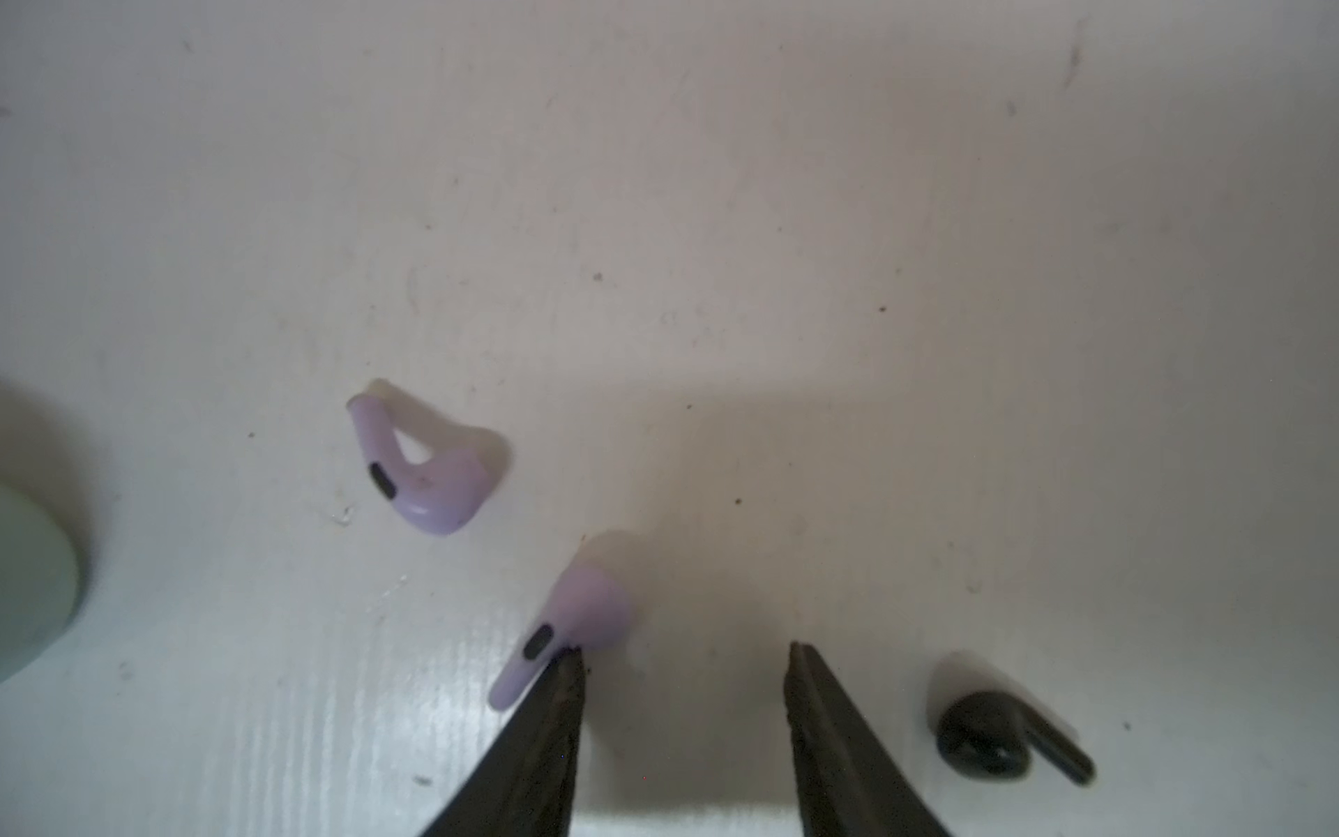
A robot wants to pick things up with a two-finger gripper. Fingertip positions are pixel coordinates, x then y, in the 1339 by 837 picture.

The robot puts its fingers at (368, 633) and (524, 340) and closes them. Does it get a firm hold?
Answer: Yes

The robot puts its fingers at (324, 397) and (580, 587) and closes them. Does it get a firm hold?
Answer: No

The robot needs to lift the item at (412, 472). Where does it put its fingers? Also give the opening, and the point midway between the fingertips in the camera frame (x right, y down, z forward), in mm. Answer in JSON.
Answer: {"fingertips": [[351, 509], [497, 387]], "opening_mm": 37, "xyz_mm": [-52, 8, 94]}

